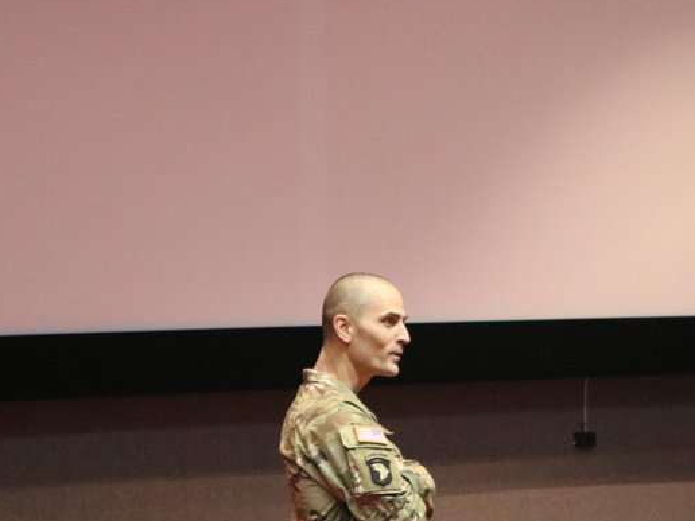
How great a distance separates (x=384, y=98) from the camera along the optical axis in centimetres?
1181

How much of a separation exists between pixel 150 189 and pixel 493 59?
4.99ft

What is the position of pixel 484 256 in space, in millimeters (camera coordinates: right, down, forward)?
(414, -12, 12127)

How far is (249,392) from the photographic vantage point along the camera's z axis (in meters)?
11.7

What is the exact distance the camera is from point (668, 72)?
1283 centimetres

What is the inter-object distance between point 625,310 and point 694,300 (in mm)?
361

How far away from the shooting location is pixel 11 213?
35.2ft

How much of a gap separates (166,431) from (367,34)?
4.29 feet

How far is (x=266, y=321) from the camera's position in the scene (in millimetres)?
11478

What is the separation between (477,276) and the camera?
12.1m

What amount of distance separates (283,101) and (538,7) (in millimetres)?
1180

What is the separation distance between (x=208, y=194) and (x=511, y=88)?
53.4 inches

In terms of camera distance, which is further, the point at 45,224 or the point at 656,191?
the point at 656,191

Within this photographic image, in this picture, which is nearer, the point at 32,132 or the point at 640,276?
the point at 32,132

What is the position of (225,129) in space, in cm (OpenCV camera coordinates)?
(-34, -37, 1132)

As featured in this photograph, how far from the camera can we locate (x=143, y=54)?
11.1 metres

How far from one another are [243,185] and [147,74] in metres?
0.50

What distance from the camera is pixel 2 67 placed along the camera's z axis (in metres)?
10.7

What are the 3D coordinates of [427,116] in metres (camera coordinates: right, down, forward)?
(0.24, -0.43, 11.95)

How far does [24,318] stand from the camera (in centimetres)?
1081
